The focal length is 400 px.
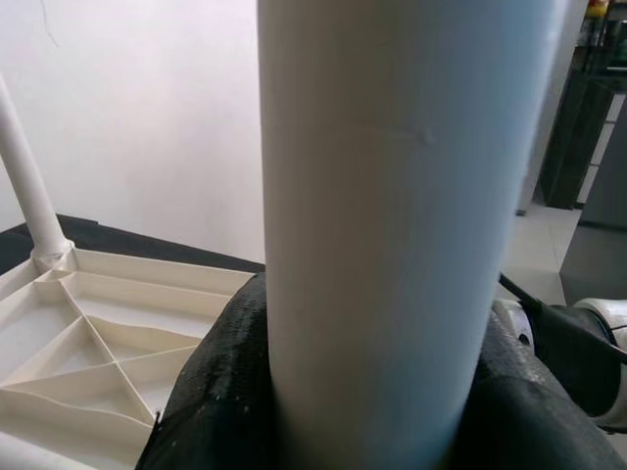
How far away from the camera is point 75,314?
40.1 cm

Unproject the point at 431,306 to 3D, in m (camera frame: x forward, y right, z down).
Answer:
(0.058, 0.016, 0.010)

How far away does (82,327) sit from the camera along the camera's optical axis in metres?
0.379

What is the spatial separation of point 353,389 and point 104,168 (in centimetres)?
84.4

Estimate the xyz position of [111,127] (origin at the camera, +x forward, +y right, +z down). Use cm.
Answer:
(76.3, -40.3, -21.0)

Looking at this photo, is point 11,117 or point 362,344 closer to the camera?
point 362,344

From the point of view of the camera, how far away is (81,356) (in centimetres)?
35.3

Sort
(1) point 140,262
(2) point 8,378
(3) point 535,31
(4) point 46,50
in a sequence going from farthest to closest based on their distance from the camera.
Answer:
(4) point 46,50
(1) point 140,262
(2) point 8,378
(3) point 535,31

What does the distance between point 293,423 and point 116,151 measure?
0.849m

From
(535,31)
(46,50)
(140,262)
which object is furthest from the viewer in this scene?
(46,50)

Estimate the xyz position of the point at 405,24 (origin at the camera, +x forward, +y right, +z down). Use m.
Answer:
(0.045, 0.010, -0.024)

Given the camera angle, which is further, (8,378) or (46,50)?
(46,50)

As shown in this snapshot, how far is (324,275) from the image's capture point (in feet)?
0.192

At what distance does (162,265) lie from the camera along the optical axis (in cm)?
45.5

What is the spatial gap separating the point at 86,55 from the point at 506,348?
32.77 inches

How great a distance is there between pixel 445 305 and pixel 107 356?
36.6 centimetres

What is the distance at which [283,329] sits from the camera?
0.194 feet

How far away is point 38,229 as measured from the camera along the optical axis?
18.08 inches

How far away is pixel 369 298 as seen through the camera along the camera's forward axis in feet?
0.189

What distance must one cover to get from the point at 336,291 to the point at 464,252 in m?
0.019

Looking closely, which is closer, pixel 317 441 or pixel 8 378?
pixel 317 441

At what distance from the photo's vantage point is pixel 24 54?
0.606 metres
